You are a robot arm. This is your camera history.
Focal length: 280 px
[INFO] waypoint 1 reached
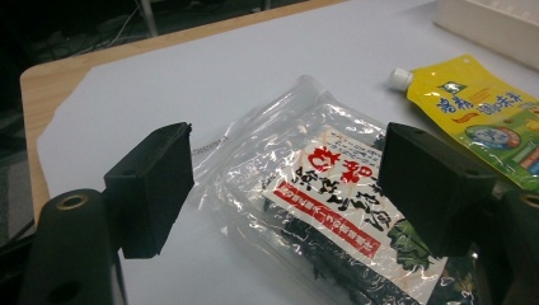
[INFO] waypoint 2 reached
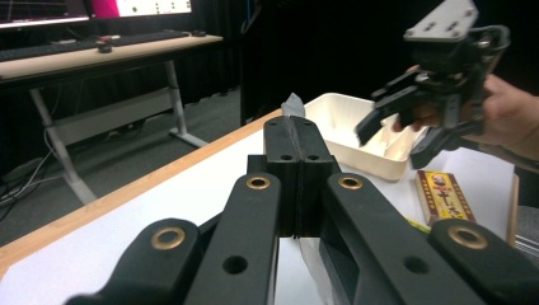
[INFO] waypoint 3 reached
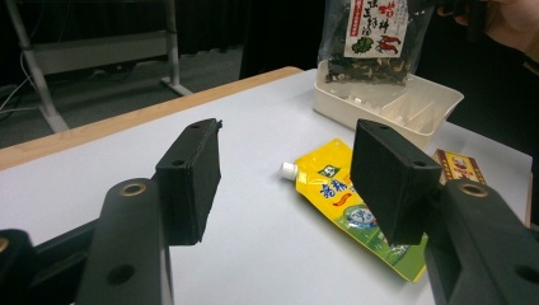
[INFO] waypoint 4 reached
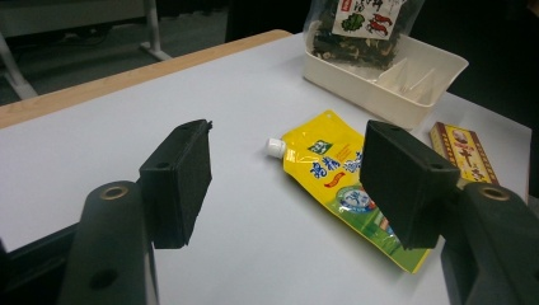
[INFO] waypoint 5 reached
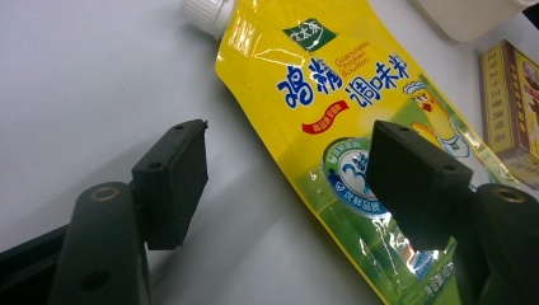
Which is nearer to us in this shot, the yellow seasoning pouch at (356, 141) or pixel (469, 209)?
pixel (469, 209)
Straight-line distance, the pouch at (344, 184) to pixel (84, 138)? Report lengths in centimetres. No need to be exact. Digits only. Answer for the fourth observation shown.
30
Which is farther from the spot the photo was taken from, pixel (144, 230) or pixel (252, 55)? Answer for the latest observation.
pixel (252, 55)
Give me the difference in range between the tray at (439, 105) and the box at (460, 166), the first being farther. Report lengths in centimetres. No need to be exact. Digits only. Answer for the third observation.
8
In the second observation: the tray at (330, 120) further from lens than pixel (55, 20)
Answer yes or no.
No.
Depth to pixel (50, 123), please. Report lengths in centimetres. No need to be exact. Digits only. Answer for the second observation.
141
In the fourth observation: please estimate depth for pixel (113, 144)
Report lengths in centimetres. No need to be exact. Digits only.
31
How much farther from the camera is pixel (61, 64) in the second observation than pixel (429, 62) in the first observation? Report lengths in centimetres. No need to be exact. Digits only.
67
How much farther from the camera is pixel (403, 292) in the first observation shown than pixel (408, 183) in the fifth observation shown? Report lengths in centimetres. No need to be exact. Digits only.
7
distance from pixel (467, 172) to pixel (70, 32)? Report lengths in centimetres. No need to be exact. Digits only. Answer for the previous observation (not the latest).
225
